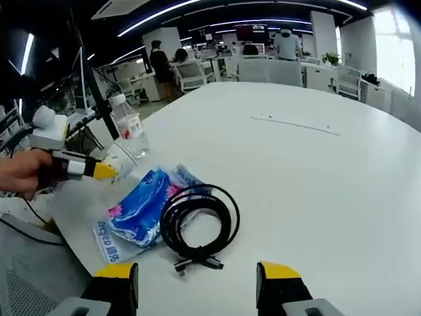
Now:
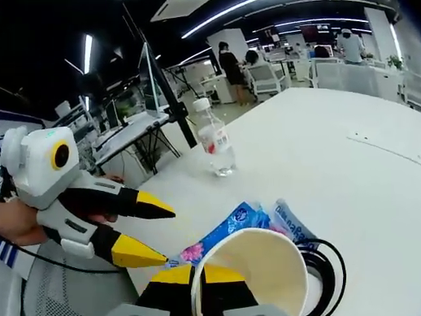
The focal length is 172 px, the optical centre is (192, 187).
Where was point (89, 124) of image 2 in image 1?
[22, 130]
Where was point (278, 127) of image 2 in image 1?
[189, 115]
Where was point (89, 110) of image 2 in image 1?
[22, 115]
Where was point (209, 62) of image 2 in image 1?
[141, 60]
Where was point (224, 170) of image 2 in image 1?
[138, 153]
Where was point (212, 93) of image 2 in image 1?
[140, 92]
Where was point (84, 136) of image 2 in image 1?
[17, 143]
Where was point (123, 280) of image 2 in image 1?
[67, 252]
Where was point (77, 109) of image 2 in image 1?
[11, 114]
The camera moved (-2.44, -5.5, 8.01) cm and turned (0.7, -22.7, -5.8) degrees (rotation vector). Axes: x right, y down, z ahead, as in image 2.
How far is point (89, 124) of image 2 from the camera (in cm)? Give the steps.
Same point in image 1: (22, 130)
Lens distortion: too large to triangulate
Depth by eye ≈ 342.2 cm
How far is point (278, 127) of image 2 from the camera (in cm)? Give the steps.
Same point in image 1: (189, 115)
Lens distortion: too large to triangulate
Depth by eye ≈ 47.3 cm
